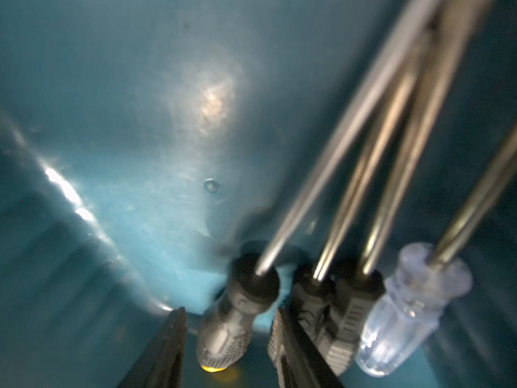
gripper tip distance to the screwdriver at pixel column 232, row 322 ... 2 mm
